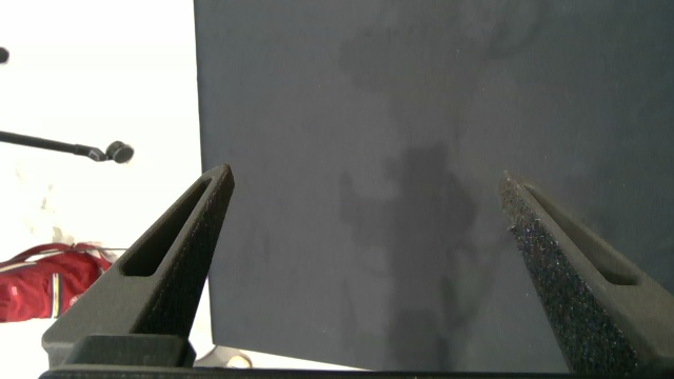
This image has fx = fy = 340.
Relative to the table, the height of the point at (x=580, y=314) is 26.5 cm.
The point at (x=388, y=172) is 0.0 cm above the table.
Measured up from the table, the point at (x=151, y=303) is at 29.7 cm.
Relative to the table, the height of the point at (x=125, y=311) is 30.1 cm.
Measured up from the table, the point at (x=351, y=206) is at 0.0 cm.
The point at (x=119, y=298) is 29.9 cm above the table.
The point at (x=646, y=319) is 27.3 cm above the table.
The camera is 35.1 cm above the table.
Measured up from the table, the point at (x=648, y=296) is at 26.6 cm.
